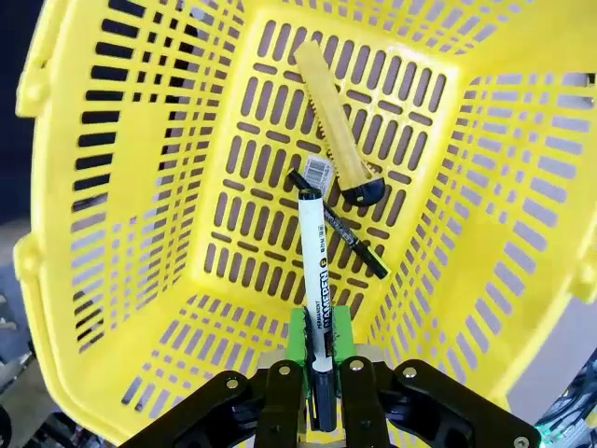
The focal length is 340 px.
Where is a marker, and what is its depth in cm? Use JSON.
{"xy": [320, 327], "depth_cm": 13.7}
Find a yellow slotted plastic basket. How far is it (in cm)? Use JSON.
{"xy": [160, 268], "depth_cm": 27.5}
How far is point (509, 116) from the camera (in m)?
0.17
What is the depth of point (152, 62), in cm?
16.7
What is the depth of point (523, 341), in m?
0.12
